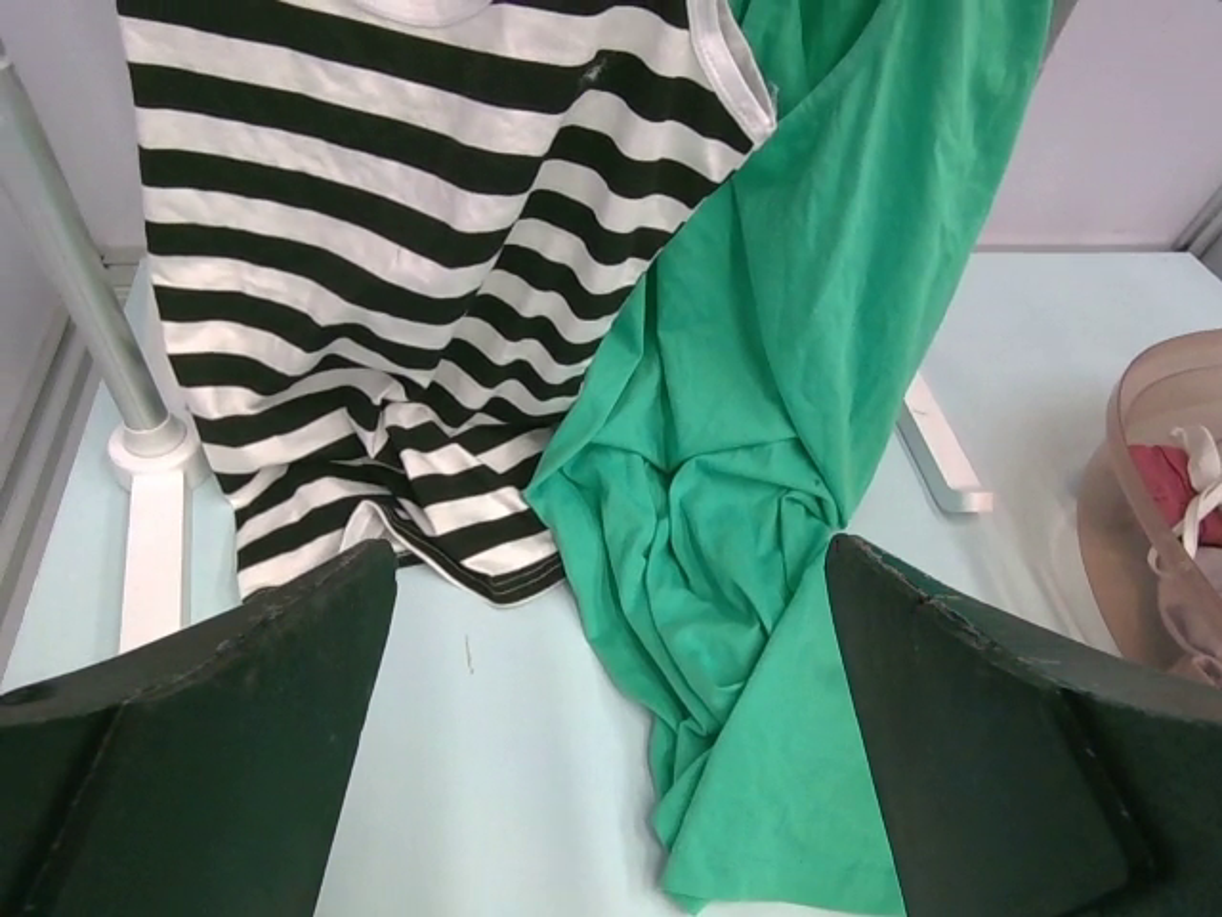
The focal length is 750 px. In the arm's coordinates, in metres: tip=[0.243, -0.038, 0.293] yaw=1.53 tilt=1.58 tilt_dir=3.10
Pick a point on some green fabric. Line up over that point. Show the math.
Green fabric: at (718, 444)
Where the gripper would land: (544, 872)
Error right in the image ≈ 0.096 m
Error up in the image ≈ 0.234 m
Image right, in the arm's axes = (cos(yaw), sin(yaw)) = (cos(1.53), sin(1.53)) = (0.041, 0.999)
Image up, in the arm's axes = (-sin(yaw), cos(yaw)) = (-0.999, 0.041)
Move = error right · image right + error up · image up = 0.096 · (0.041, 0.999) + 0.234 · (-0.999, 0.041) = (-0.230, 0.105) m
Target = tip + move = (0.243, -0.038) + (-0.230, 0.105) = (0.013, 0.067) m
Distance to move = √((-0.230)² + 0.105²) = 0.253 m
Lined up to begin with (within 0.02 m)? 0.253 ≥ 0.02, so no
